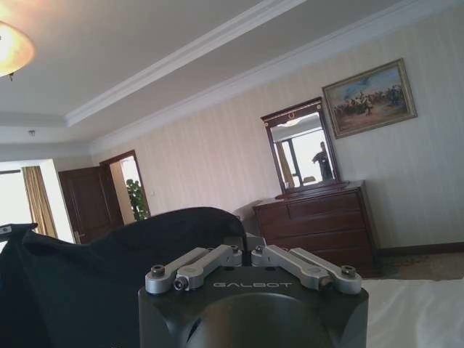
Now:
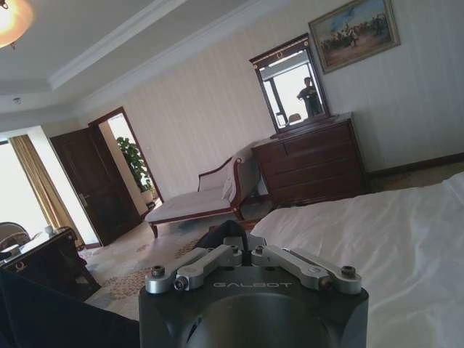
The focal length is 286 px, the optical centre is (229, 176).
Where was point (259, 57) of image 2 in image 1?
[271, 115]
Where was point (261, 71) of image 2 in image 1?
[273, 130]
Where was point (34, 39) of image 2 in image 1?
[51, 78]
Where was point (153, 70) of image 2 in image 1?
[168, 119]
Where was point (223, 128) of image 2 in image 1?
[228, 183]
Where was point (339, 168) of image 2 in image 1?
[346, 240]
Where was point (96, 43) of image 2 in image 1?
[113, 88]
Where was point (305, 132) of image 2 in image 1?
[312, 196]
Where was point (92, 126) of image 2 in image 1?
[103, 165]
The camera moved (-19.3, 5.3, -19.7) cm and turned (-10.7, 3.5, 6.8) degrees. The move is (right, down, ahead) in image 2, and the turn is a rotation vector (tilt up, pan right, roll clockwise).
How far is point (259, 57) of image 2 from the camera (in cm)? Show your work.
Same point in image 1: (271, 115)
Lens distortion: small
With the camera's turn undone = (271, 115) rotated by (10.7, -3.5, -6.8) degrees = (244, 53)
Shift in x = 244 - 259 = -15 px
Pixels from centre = 244 - 229 = 15 px
Depth = (focal length × move right - pixels from centre × move ahead) / shift = (286 × (-19.3) - 15 × (-19.7)) / (-15) = (-5519.8 - (-295.5)) / (-15) = -5224.3 / (-15) = 348.3 cm
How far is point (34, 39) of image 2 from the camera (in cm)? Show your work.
Same point in image 1: (51, 78)
Lens distortion: small
With the camera's turn undone = (51, 78) rotated by (10.7, -3.5, -6.8) degrees = (-6, 34)
Shift in x = -6 - 34 = -40 px
Pixels from centre = -6 - 229 = -235 px
Depth = (focal length × move right - pixels from centre × move ahead) / shift = (286 × (-19.3) - (-235) × (-19.7)) / (-40) = (-5519.8 - 4629.5) / (-40) = -10149.3 / (-40) = 253.7 cm
